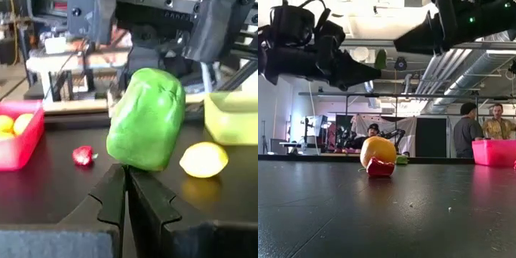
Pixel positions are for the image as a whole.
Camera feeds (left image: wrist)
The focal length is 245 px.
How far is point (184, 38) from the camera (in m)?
0.183
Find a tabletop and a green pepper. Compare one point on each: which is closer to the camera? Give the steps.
Tabletop: at (50, 184), depth ≈ 39.7 cm
Green pepper: at (147, 118), depth ≈ 9.6 cm
Comparison: 9.6 < 39.7
Closer: green pepper
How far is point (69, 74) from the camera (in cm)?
259.2
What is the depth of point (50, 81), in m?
1.644
